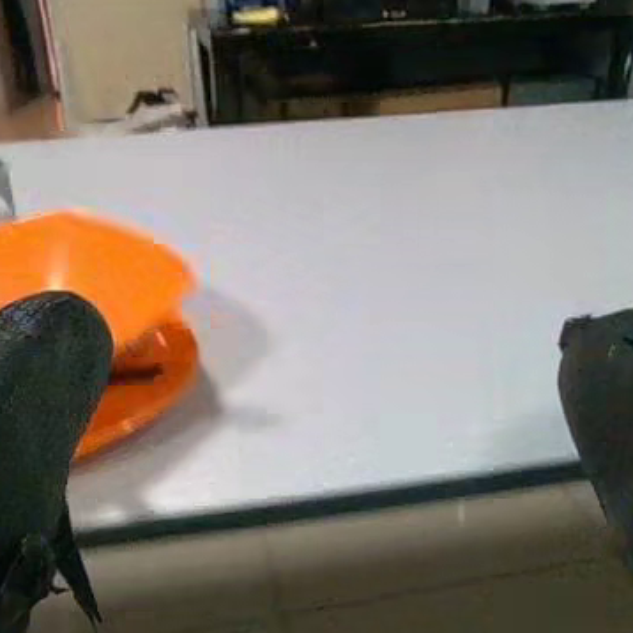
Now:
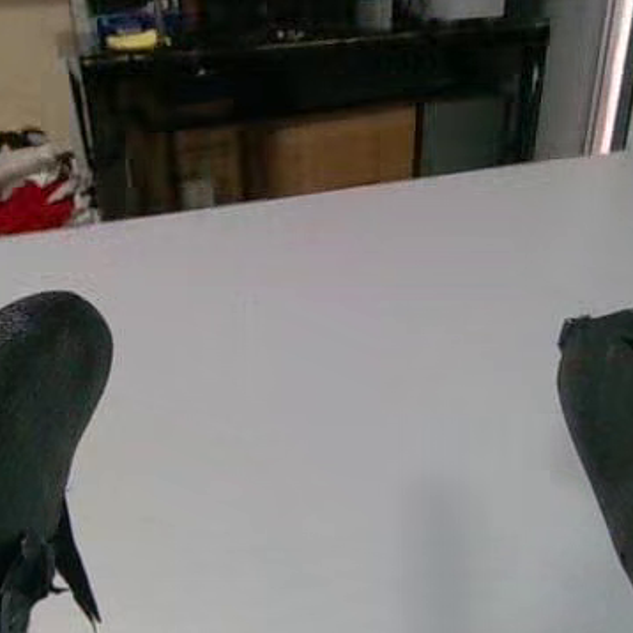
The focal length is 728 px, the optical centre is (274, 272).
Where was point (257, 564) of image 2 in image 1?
[332, 261]
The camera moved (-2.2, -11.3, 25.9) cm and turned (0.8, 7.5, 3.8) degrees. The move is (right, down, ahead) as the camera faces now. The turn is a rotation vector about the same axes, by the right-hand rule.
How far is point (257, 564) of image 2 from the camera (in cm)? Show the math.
In image 1: (332, 261)
Lens distortion: small
Without the rotation = (332, 261) rotated by (-0.8, -7.5, -3.8) degrees = (236, 271)
Parallax in y = 271 - 564 = -293 px
Pixels from centre = 271 - 272 = -1 px
Depth = (focal length * move down - pixels from centre * move ahead) / parallax = (728 * (-11.3) - (-1) * 25.9) / (-293) = (-8226.4 - (-25.9)) / (-293) = -8200.5 / (-293) = 28.0 cm
